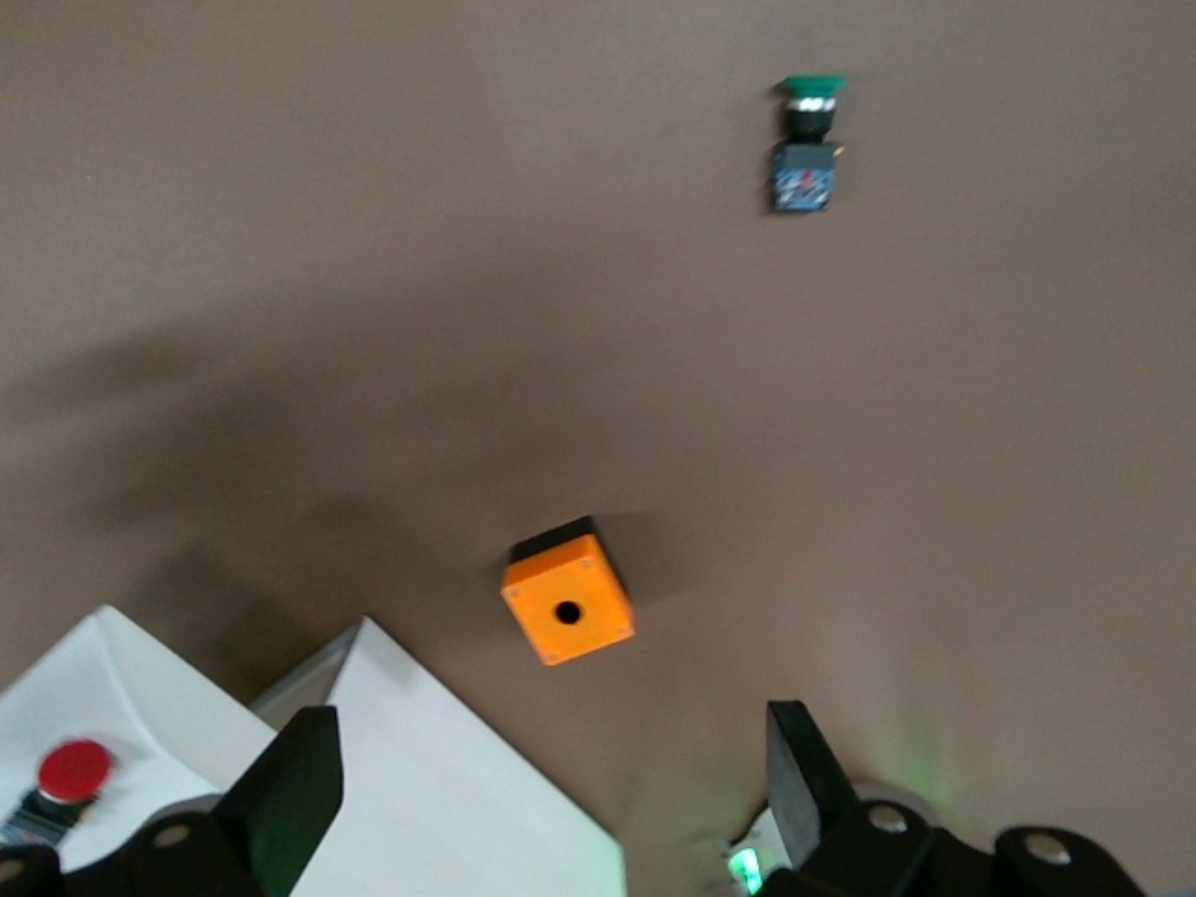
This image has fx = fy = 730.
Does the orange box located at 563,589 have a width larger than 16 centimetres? no
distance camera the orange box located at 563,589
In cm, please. approximately 53.1 centimetres
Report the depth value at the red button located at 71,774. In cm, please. approximately 44.5 centimetres
